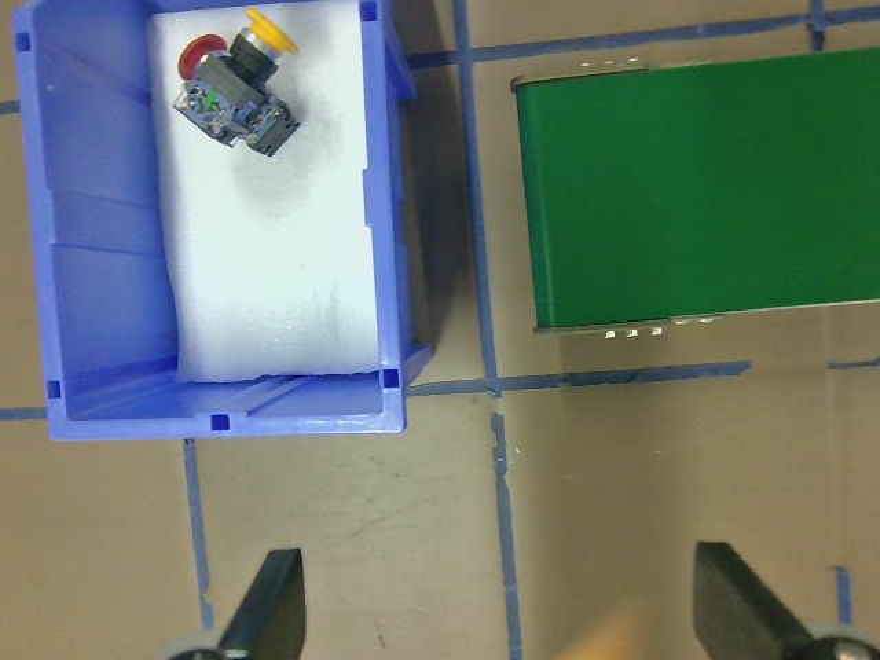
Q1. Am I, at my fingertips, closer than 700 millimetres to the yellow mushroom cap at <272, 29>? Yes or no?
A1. yes

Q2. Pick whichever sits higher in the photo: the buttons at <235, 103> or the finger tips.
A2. the buttons at <235, 103>

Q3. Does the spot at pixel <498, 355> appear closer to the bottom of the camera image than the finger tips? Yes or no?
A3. no

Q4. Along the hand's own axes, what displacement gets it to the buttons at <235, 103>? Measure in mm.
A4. 139 left, 168 up and 242 forward

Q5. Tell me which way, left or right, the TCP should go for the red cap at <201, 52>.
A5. left

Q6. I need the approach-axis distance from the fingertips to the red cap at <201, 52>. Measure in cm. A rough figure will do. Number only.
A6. 27

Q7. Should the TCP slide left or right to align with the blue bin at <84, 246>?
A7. left

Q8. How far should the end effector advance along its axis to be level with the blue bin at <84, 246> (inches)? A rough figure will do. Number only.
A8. 9

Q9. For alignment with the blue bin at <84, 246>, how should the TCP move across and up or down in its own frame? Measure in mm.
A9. 225 left and 83 up

